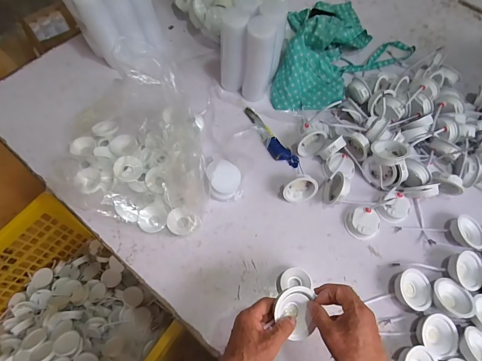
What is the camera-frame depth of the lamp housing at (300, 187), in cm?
63.7
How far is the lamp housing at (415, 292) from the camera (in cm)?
56.3
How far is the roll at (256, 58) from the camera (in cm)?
70.1
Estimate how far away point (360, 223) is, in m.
0.614
